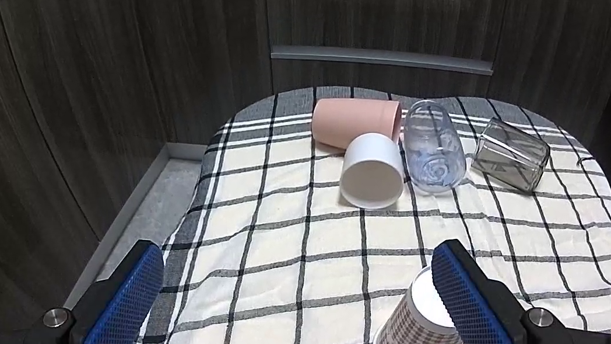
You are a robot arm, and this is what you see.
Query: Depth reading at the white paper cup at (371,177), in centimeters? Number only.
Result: 37.2
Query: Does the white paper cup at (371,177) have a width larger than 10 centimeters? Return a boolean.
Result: False
